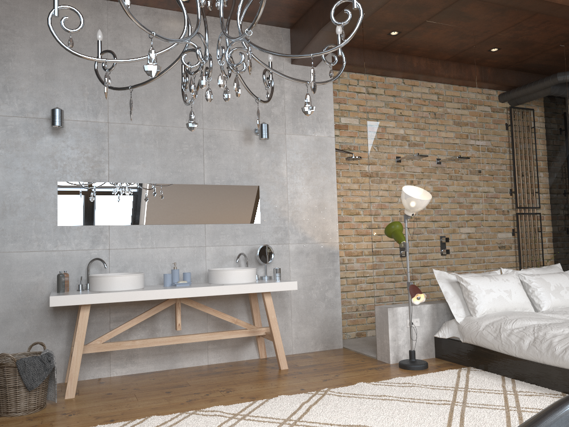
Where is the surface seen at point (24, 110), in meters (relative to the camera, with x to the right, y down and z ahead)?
(-2.20, -0.87, 4.25)

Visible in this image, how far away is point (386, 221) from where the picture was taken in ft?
15.9

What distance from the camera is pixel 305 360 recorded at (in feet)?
15.7

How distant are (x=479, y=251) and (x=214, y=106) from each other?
3.10m

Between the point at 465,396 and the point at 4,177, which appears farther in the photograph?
the point at 4,177

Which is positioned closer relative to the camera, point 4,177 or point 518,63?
point 4,177

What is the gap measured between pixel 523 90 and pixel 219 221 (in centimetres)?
373

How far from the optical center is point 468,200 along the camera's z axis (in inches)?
208

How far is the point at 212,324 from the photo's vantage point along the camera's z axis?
475cm

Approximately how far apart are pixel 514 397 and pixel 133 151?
3629mm

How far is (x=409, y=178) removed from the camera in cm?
500

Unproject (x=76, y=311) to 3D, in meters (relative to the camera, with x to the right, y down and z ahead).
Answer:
(-1.77, 0.83, 4.29)

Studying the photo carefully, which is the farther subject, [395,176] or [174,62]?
[395,176]

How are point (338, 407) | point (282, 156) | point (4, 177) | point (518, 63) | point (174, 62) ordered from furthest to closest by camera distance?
point (518, 63), point (282, 156), point (4, 177), point (338, 407), point (174, 62)

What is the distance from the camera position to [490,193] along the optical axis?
5411 mm

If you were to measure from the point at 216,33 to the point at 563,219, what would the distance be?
4381 mm

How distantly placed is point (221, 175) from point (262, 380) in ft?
6.39

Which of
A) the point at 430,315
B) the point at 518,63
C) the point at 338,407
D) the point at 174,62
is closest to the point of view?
the point at 174,62

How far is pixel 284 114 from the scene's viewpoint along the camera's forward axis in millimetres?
5216

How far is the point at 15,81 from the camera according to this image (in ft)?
13.9

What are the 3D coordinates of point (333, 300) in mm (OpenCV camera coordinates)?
(514, 907, 5277)

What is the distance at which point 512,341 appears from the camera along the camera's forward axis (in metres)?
3.89

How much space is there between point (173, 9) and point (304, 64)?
1422mm
